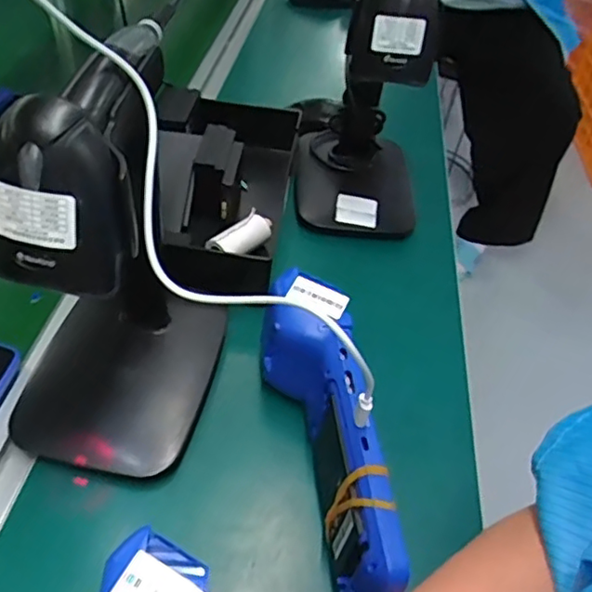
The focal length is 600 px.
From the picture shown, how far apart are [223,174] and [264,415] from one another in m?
0.223

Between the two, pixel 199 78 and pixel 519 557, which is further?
pixel 199 78

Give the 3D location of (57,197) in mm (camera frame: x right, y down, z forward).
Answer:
(-103, -43, 255)

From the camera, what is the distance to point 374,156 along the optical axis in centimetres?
67.3

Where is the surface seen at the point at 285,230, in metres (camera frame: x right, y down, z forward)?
(-0.010, -0.064, 0.586)

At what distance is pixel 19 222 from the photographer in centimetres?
26.2

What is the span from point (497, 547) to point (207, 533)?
0.176 m

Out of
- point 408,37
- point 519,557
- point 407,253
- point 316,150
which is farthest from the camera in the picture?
point 316,150

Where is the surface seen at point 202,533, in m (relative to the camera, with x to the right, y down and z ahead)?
(-0.060, 0.153, 0.388)

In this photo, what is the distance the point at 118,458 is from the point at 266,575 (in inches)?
4.72

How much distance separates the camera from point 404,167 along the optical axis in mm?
686

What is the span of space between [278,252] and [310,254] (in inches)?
1.28

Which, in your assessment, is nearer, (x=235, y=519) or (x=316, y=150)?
(x=235, y=519)

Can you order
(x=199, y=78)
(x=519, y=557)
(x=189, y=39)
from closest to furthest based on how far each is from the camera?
1. (x=519, y=557)
2. (x=199, y=78)
3. (x=189, y=39)

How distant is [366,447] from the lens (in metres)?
0.336

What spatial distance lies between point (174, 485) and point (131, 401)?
0.064 metres

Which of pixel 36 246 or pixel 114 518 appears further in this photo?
pixel 114 518

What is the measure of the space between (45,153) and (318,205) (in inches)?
15.55

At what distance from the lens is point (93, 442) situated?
393 millimetres

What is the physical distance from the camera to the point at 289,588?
14.09 inches

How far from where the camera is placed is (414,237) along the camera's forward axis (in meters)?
0.603

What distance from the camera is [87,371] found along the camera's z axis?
1.354ft

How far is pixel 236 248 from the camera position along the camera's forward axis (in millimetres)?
532
